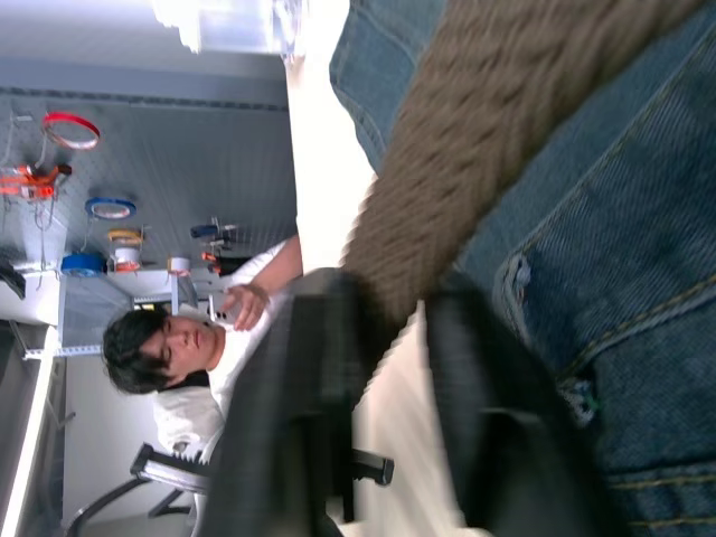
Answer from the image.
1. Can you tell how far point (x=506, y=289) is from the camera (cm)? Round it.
16 cm
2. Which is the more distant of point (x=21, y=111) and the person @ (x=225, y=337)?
the person @ (x=225, y=337)
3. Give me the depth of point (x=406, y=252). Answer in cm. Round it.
7 cm
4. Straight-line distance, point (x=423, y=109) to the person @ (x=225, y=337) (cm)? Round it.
105 cm
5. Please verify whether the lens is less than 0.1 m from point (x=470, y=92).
yes
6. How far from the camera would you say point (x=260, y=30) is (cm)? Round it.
49 cm
